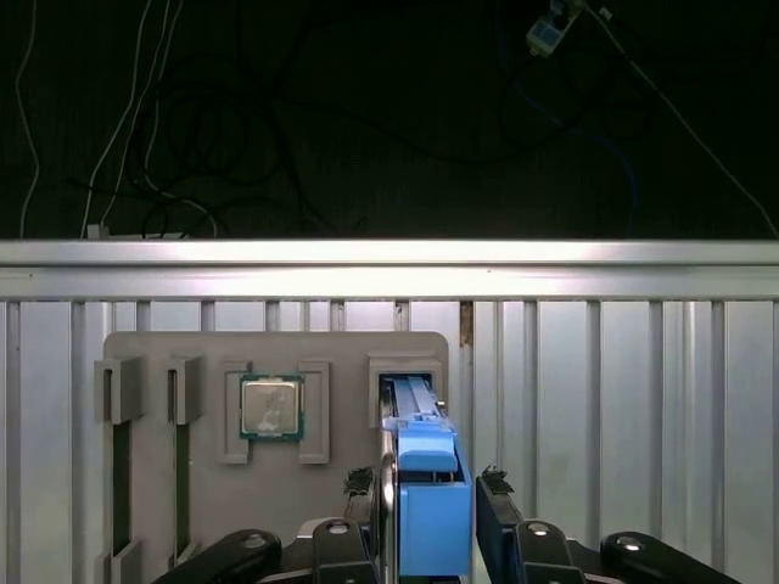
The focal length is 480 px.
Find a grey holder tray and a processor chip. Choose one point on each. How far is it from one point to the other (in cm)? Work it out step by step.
Grey holder tray: pixel (160, 486), depth ≈ 28.5 cm
Processor chip: pixel (270, 404), depth ≈ 27.6 cm
Difference across the image ≈ 8.6 cm
Depth difference = 28.5 − 27.6 = 0.9 cm
Straight-line distance = √(difference across the image² + depth difference²) = √(8.6² + 0.9²) = 8.6 cm
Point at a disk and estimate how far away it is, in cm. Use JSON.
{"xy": [429, 469], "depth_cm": 13.6}
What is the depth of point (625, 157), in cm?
113.4
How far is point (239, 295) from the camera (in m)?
0.296
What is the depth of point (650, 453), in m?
0.300
